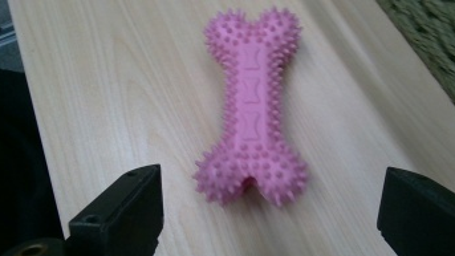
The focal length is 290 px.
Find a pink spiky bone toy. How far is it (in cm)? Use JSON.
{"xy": [251, 158], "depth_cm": 14.5}
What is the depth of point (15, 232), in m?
0.232
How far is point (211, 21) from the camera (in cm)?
17.5
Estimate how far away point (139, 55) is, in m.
0.202
